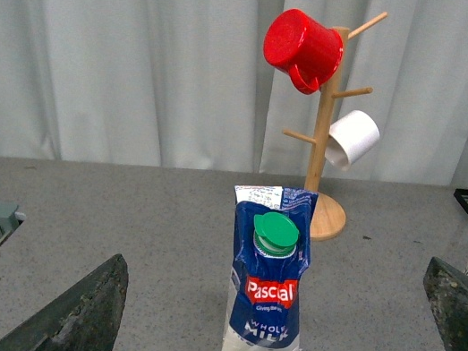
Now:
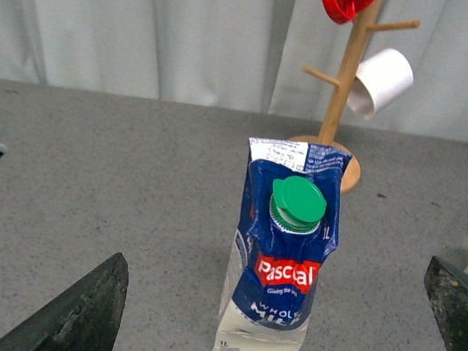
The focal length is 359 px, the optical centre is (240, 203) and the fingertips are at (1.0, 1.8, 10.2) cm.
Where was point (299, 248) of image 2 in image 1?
[280, 270]
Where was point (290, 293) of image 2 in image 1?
[276, 310]
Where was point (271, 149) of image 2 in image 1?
[252, 192]
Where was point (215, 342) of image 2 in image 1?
out of view
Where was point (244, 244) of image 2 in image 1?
[237, 276]
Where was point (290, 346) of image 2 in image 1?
out of view
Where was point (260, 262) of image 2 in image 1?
[248, 283]
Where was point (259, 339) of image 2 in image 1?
out of view
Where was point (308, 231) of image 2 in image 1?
[285, 255]
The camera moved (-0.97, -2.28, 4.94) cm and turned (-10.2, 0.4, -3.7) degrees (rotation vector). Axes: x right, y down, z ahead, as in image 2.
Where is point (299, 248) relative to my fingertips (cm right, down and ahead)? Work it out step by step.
Match in image 1: (280, 270)
Lens distortion: small
Corrected for the turn = (280, 270) rotated by (10.2, -0.4, 3.7) degrees = (274, 208)
Disparity in y = 208 − 248 = -40 px
Pixels from centre = 208 − 203 = 5 px
Depth = (focal length × move down − pixels from centre × move ahead) ÷ disparity = (359 × (-2.28) − 5 × 4.94) ÷ (-40) = (-818.52 − 24.7) ÷ (-40) = -843.22 ÷ (-40) = 21.1 cm
Right of the camera = (x − centre x) × depth ÷ focal length = (299 − 240) × 21.1 ÷ 359 = 3.5 cm
Down from the camera = (y − centre y) × depth ÷ focal length = (248 − 203) × 21.1 ÷ 359 = 2.6 cm
Offset = (right, down, depth) − fingertips = (3.5, 2.6, 21.1) − (1.0, 1.8, 10.2) = (2.5, 0.8, 10.9) cm
Would the fingertips close on that exact spot? no
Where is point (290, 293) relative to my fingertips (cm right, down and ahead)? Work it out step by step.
Match in image 1: (276, 310)
Lens distortion: small
Corrected for the turn = (276, 310) rotated by (10.2, -0.4, 3.7) degrees = (268, 245)
Disparity in y = 245 − 293 = -48 px
Pixels from centre = 245 − 203 = 42 px
Depth = (focal length × move down − pixels from centre × move ahead) ÷ disparity = (359 × (-2.28) − 42 × 4.94) ÷ (-48) = (-818.52 − 207.48) ÷ (-48) = -1026 ÷ (-48) = 21.4 cm
Right of the camera = (x − centre x) × depth ÷ focal length = (290 − 240) × 21.4 ÷ 359 = 3.0 cm
Down from the camera = (y − centre y) × depth ÷ focal length = (293 − 203) × 21.4 ÷ 359 = 5.4 cm
Offset = (right, down, depth) − fingertips = (3.0, 5.4, 21.4) − (1.0, 1.8, 10.2) = (2.0, 3.6, 11.2) cm
Would the fingertips close on that exact spot? no
